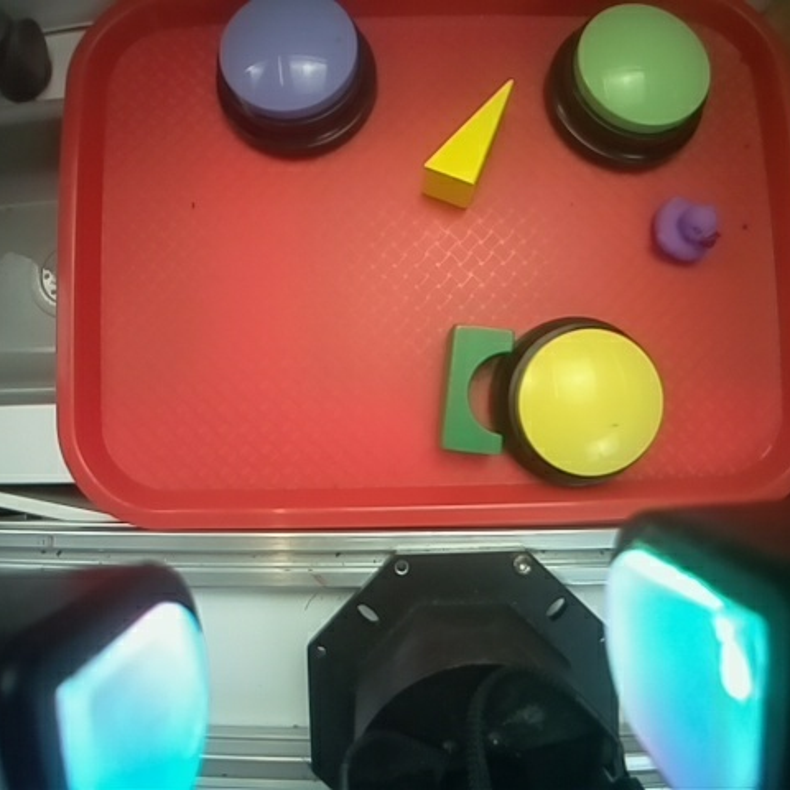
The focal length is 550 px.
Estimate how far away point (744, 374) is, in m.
0.320
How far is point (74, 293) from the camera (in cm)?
30.6
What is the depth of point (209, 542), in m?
0.315
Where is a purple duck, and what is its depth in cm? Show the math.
Pixel: (682, 239)
Opposite edges: (654, 229), (716, 229)
Size in the image = 716 − 654 = 62 px
Physical size ≈ 3.5 cm
Depth = focal length × physical size ÷ size in the image = 550 × 3.5 ÷ 62 = 31.0 cm
